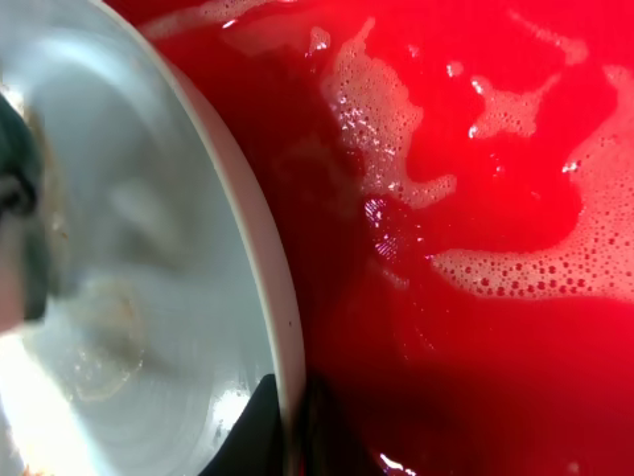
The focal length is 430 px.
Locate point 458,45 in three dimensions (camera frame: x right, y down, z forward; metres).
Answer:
(0.024, -0.032, 0.072)

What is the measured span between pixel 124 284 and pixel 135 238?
1.4cm

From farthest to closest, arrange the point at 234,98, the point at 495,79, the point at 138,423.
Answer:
the point at 138,423 → the point at 234,98 → the point at 495,79

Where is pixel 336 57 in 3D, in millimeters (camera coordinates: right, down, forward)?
(4, -35, 83)

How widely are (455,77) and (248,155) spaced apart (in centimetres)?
4.6

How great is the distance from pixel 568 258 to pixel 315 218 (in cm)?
4.6

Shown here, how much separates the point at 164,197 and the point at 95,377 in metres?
0.063

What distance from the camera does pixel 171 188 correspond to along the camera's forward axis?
10.1cm

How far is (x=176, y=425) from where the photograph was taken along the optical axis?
0.363 feet

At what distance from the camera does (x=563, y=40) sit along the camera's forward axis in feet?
0.215

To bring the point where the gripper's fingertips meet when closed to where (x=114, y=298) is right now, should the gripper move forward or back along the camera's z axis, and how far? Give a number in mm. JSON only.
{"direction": "forward", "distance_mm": 22}

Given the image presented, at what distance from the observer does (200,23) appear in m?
0.098

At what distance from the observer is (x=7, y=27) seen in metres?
0.111

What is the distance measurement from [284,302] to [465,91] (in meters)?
0.053

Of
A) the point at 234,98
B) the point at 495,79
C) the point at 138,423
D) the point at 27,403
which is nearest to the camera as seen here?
the point at 495,79

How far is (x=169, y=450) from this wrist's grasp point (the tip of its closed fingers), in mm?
45

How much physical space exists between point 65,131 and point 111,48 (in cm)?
3.0

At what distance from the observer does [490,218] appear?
0.242 ft

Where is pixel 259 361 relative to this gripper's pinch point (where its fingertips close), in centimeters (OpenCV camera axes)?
(-0.8, -0.7, 0.0)

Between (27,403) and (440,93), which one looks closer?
(440,93)

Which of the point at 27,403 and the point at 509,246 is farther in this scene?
the point at 27,403

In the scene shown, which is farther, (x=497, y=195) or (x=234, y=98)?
(x=234, y=98)

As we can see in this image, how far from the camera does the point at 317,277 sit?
0.300 feet

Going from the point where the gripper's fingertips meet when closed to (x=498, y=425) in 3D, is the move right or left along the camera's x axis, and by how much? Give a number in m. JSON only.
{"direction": "right", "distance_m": 0.037}

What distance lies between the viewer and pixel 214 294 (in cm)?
9.9

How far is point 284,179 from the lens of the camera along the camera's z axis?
9.2cm

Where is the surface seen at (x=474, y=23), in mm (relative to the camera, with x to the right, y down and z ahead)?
(26, -35, 71)
